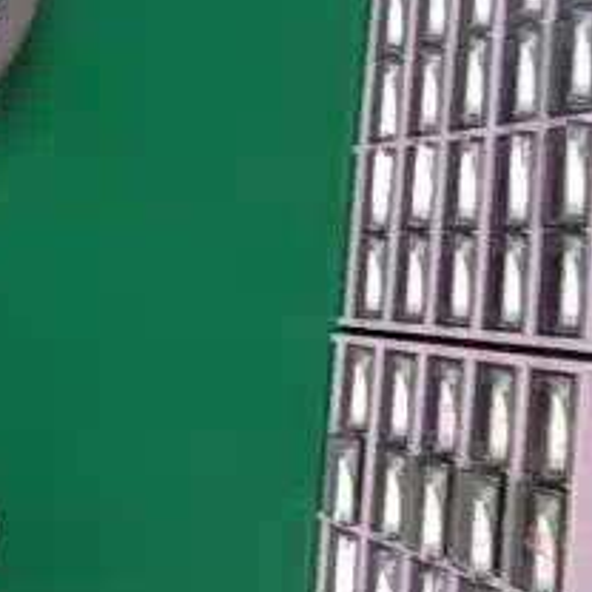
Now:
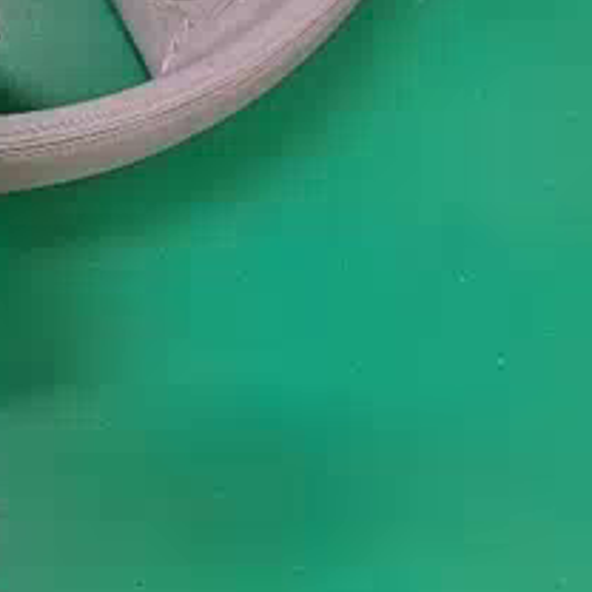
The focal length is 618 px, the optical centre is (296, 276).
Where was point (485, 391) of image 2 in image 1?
[123, 325]
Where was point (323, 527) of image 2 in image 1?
[9, 419]
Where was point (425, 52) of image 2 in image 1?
[68, 107]
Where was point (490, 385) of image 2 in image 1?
[127, 321]
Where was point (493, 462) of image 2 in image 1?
[133, 371]
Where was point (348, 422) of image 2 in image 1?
[25, 347]
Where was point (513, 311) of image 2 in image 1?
[140, 273]
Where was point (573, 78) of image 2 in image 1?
[173, 125]
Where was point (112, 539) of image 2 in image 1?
out of view
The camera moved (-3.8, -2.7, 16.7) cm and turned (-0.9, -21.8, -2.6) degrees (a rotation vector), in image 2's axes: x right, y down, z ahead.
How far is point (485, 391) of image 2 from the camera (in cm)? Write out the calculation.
Same point in image 1: (123, 325)
Lens distortion: small
Without the rotation = (123, 325) rotated by (0.9, 21.8, 2.6) degrees = (361, 311)
Parallax in x = 361 − 485 = -124 px
Pixels from centre = 361 − 296 = 65 px
Depth = (focal length × move right − pixels from centre × move ahead) ÷ parallax = (618 × (-3.8) − 65 × 16.7) ÷ (-124) = (-2348.4 − 1085.5) ÷ (-124) = -3433.9 ÷ (-124) = 27.7 cm
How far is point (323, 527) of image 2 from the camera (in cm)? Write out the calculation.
Same point in image 1: (9, 419)
Lens distortion: small
Without the rotation = (9, 419) rotated by (0.9, 21.8, 2.6) degrees = (258, 389)
Parallax in y = 389 − 527 = -138 px
Pixels from centre = 389 − 276 = 113 px
Depth = (focal length × move down − pixels from centre × move ahead) ÷ parallax = (618 × (-2.7) − 113 × 16.7) ÷ (-138) = (-1668.6 − 1887.1) ÷ (-138) = -3555.7 ÷ (-138) = 25.8 cm
